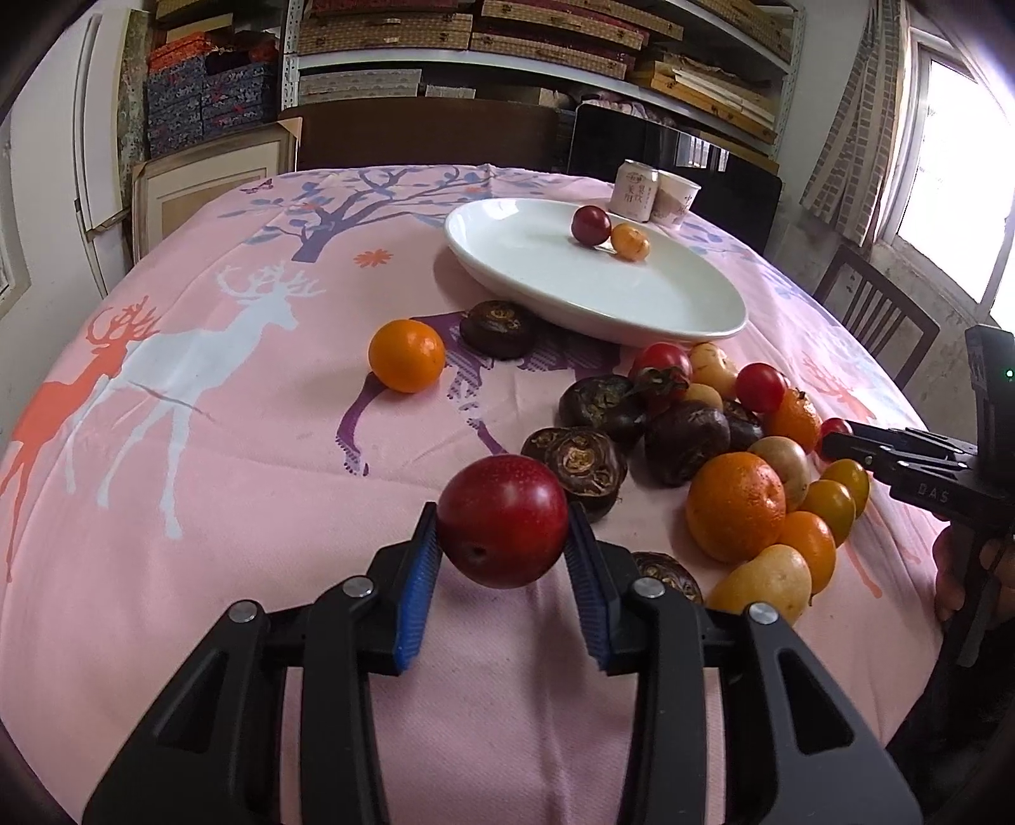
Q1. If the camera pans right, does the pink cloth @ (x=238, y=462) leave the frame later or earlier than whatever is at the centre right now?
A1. earlier

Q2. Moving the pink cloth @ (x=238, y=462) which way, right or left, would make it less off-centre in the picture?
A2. right

